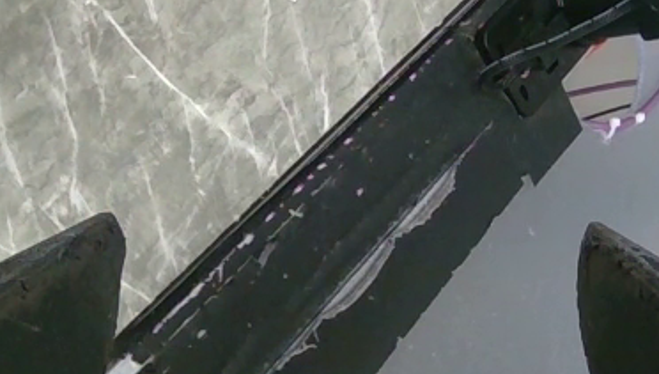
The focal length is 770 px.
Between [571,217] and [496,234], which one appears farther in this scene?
[571,217]

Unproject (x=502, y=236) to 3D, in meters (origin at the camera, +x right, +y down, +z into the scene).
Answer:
(0.115, 0.033, 0.503)

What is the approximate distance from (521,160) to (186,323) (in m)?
0.25

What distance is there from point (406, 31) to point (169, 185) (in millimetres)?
174

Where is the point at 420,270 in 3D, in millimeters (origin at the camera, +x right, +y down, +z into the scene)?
(56, 50, 463)

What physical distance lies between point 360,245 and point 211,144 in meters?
0.11

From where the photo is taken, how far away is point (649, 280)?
10.8 centimetres

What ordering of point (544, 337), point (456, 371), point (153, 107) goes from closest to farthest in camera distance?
point (153, 107) < point (456, 371) < point (544, 337)

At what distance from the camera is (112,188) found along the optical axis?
0.36 m

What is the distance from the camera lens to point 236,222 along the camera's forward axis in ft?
1.31

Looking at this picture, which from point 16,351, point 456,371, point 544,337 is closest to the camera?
point 16,351

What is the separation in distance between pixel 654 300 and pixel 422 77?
1.211 feet

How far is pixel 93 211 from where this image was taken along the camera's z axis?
0.36 m

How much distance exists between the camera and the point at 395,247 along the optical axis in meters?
0.45

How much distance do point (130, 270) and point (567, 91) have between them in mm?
332

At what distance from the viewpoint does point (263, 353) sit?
40.7 cm

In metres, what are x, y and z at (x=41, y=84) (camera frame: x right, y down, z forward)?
(-0.126, -0.046, 0.343)

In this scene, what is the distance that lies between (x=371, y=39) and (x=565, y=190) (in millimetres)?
196

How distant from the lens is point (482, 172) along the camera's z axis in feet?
1.61

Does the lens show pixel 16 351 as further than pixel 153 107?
No

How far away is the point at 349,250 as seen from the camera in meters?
0.44

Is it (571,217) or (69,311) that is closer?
(69,311)

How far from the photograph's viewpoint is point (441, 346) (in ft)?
1.56
